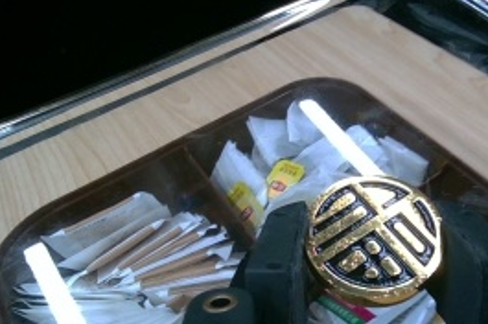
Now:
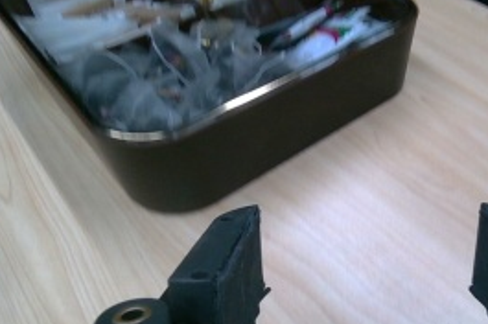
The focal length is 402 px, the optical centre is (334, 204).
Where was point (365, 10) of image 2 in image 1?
out of view
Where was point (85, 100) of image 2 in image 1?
out of view
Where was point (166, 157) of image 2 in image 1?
out of view
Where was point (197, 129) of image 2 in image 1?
out of view
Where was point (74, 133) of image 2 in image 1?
out of view
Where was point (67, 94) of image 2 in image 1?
out of view
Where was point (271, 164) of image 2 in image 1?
out of view
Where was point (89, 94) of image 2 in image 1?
out of view
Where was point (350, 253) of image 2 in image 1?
out of view
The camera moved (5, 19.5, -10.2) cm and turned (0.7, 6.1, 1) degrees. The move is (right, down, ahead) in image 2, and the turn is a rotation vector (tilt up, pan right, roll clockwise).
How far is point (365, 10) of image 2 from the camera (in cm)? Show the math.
Match in image 1: out of view, so can't triangulate
Depth ~ 33.3 cm
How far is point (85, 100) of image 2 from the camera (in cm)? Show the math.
Match in image 1: out of view, so can't triangulate
Depth ~ 23.9 cm
